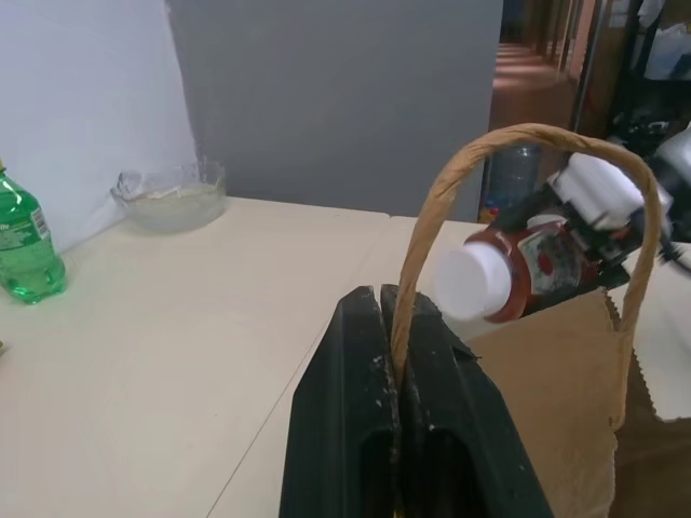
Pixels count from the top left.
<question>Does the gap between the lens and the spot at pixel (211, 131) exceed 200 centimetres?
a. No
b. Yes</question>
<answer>a</answer>
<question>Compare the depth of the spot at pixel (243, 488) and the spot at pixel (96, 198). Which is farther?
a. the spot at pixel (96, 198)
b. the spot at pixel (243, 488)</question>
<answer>a</answer>
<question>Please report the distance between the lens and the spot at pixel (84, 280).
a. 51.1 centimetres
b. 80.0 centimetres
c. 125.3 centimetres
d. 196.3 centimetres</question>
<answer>a</answer>
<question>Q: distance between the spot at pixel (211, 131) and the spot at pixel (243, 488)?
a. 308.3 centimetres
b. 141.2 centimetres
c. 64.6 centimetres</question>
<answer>c</answer>
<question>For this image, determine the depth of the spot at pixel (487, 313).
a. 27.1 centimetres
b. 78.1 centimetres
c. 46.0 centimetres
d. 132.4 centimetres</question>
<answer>a</answer>
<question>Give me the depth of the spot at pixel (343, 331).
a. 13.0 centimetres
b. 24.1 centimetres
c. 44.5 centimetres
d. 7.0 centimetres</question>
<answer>d</answer>
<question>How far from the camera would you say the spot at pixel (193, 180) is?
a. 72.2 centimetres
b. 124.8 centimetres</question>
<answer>a</answer>
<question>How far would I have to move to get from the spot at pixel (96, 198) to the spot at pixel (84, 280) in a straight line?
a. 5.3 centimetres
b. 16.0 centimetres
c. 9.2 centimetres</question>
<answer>b</answer>
